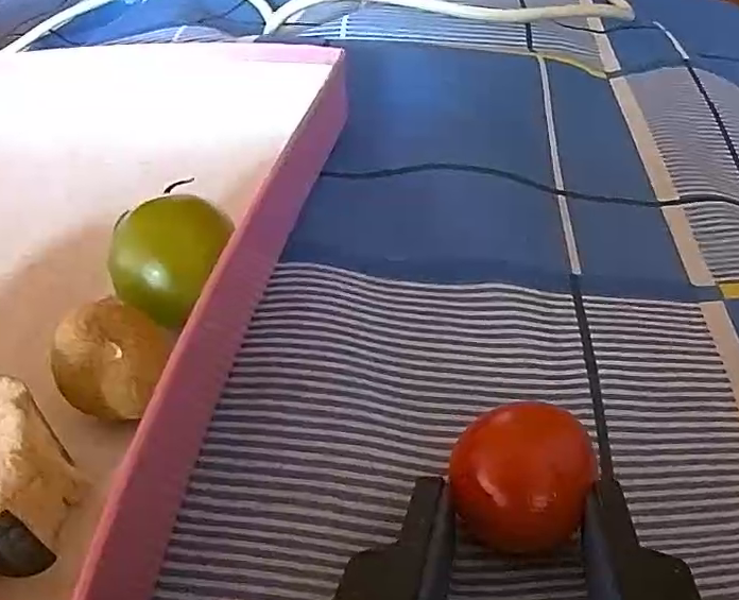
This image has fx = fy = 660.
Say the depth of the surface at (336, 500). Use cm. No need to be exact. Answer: 13
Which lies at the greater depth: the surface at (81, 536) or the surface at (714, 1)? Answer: surface at (714, 1)
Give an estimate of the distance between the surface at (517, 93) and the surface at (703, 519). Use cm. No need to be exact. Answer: 19
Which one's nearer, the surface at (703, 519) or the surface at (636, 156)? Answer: surface at (703, 519)
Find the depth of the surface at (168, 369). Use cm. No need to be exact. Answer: 11
